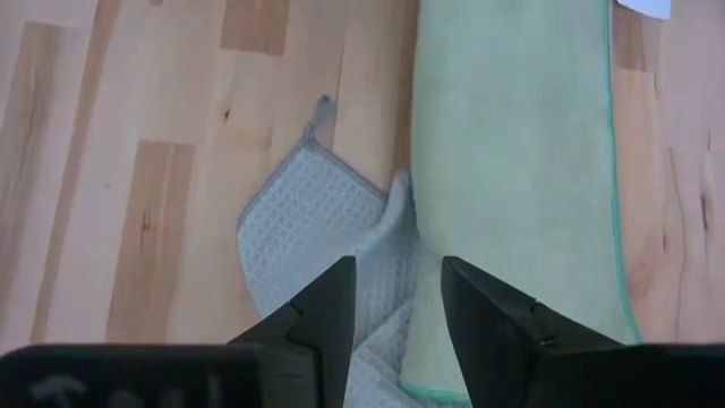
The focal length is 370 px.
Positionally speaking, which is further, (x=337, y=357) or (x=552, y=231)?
(x=552, y=231)

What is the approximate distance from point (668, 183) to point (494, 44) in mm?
178

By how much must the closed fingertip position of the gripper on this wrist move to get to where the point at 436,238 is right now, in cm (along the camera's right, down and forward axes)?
(4.1, 0.5, 15.5)

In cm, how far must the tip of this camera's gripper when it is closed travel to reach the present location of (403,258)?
15.3

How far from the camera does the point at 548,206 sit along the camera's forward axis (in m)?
0.28

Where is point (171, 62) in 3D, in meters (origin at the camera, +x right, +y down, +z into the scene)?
(-0.138, -0.102, 0.260)

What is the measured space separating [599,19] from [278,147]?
0.932 feet

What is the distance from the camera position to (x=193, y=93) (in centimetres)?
26.0

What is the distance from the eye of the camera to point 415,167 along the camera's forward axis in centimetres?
27.0

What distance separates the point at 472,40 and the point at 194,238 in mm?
255

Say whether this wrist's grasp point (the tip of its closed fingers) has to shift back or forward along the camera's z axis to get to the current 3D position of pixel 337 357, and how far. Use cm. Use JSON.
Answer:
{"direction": "back", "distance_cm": 3.5}

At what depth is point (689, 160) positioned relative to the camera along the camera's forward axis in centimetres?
29.5

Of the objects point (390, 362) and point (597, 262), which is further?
point (597, 262)

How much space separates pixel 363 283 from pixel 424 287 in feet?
0.14

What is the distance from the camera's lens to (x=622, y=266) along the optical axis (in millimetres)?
278

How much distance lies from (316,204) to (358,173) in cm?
3.7

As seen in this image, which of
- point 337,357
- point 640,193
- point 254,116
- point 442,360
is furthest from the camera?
point 640,193

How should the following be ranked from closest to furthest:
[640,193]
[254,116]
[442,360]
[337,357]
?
1. [337,357]
2. [442,360]
3. [254,116]
4. [640,193]

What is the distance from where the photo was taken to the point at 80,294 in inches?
9.31

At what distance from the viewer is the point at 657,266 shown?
0.921ft

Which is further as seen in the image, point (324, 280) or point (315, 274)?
point (315, 274)

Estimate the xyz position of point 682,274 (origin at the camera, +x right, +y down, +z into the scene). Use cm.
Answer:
(24.6, 5.4, 28.2)

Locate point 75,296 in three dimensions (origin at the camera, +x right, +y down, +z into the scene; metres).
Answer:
(-0.188, 0.059, 0.236)

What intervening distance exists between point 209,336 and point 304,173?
12.5 cm

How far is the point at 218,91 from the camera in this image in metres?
0.26

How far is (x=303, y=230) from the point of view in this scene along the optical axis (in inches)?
10.07

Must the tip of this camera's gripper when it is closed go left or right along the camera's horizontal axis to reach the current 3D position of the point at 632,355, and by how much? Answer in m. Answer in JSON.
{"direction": "right", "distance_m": 0.019}
